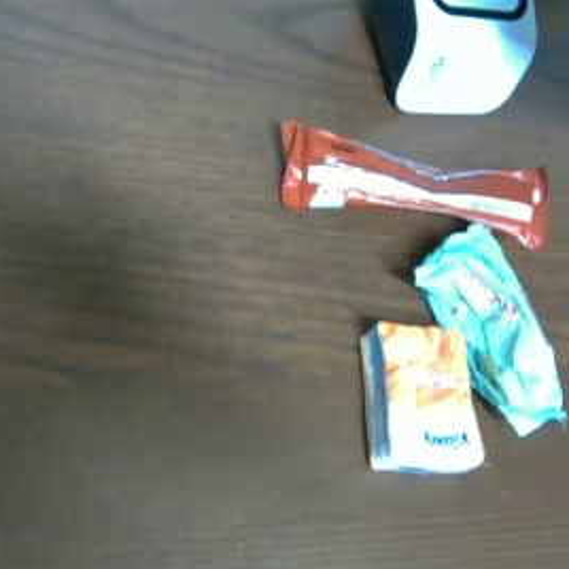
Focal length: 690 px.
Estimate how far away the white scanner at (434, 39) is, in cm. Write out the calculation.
Actual size ~ 10.1 cm
Endpoints: (374, 39), (536, 39)
Size in the image = 536 - 374 = 162 px
Distance from the camera = focal length * actual size / size in the image = 690 * 10.1 / 162 = 43.0 cm
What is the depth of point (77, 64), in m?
0.393
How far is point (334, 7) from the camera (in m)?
0.472
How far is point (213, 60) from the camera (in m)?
0.423
